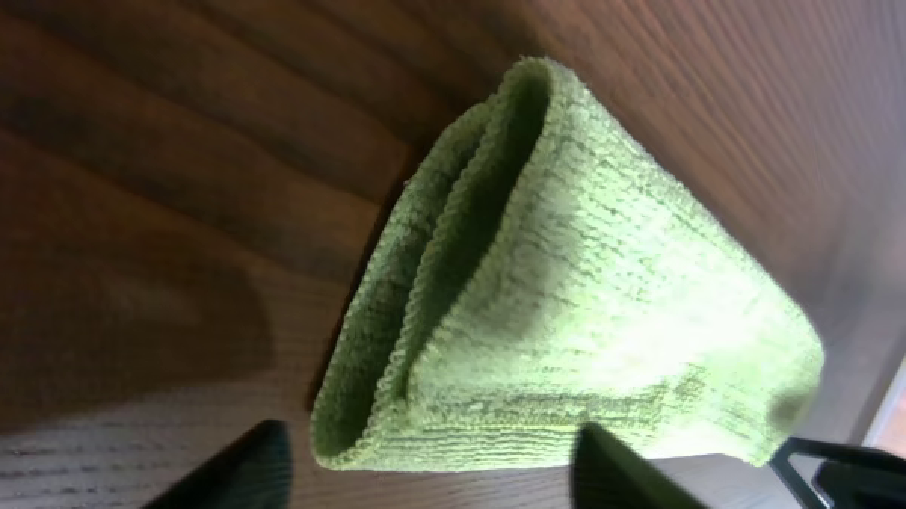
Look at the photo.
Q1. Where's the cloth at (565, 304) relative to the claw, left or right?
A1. right

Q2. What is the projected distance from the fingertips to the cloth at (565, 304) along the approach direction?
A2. 3.5 cm

